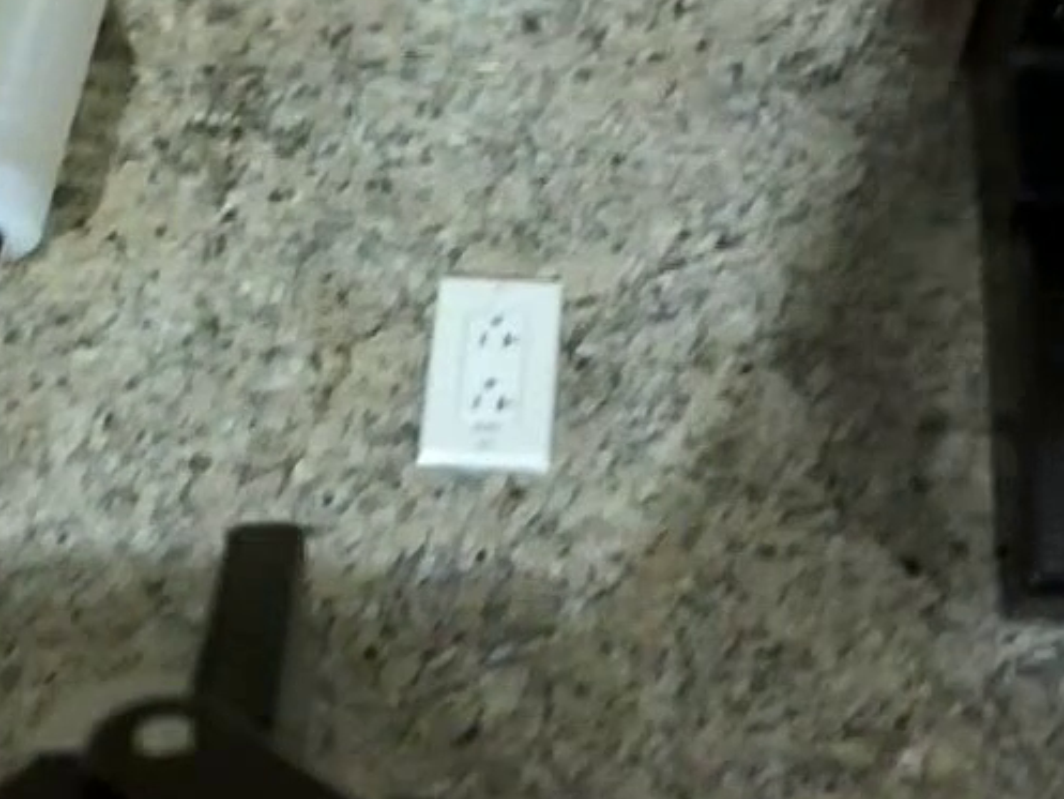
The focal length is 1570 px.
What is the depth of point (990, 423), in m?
0.80
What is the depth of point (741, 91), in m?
0.91
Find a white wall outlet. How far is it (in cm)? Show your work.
Position in the image: (495, 313)
Opposite edges: (430, 371), (556, 378)
Apparent size = sqrt((556 - 430)^2 + (378 - 371)^2) = 126 px
Real size ≈ 6.7 cm
Depth = focal length * real size / apparent size = 1570 * 6.7 / 126 = 83.5 cm
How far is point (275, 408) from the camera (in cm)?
83.9
